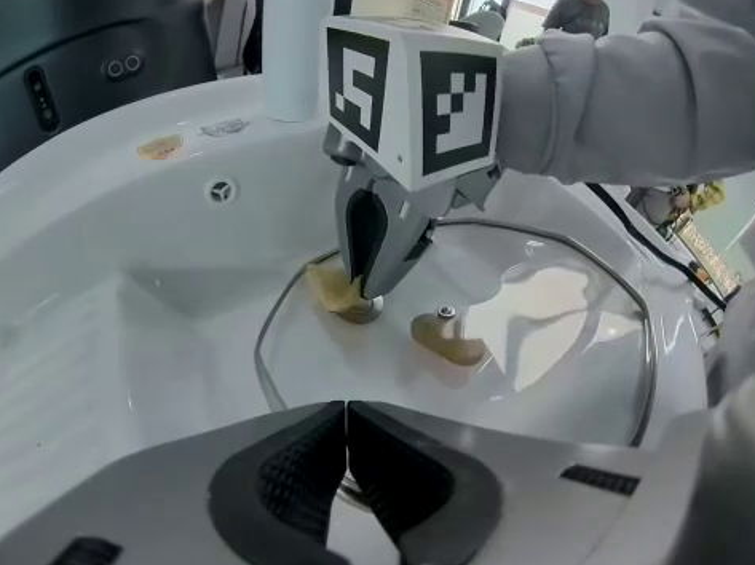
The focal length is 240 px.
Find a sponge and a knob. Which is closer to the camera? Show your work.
Sponge: pixel (335, 291), depth ≈ 22.0 cm
Knob: pixel (449, 337), depth ≈ 19.3 cm
Depths: 19.3 < 22.0
Closer to the camera: knob
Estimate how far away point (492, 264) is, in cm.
28.4
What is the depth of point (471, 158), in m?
0.095
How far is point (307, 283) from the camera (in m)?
0.275
